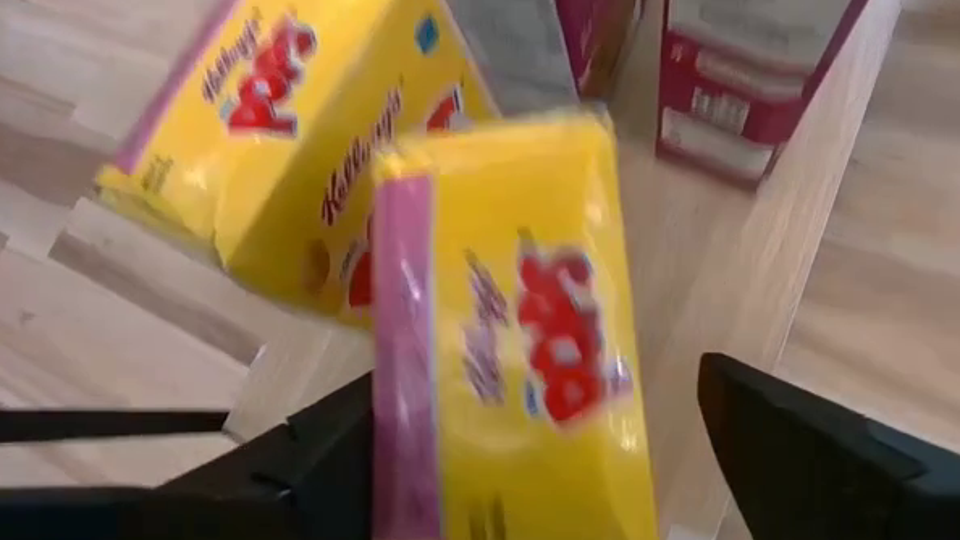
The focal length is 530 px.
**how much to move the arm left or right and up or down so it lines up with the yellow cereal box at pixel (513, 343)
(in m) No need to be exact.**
left by 0.01, then up by 0.02

